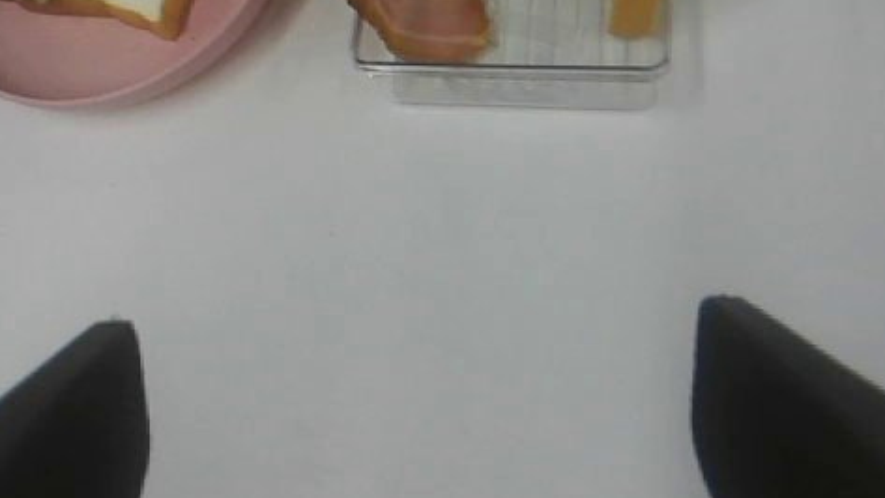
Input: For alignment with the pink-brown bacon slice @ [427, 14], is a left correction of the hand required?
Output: no
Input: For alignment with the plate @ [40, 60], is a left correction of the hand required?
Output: yes
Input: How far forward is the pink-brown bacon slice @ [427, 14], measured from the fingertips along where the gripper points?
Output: 321 millimetres in the pointing direction.
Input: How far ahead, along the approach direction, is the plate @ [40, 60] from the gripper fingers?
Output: That'd be 367 millimetres.
